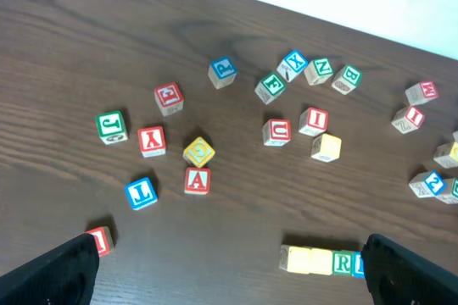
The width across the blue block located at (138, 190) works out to 30mm.
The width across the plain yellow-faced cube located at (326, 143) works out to 40mm.
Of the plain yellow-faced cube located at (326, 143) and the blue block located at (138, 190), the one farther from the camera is the plain yellow-faced cube.
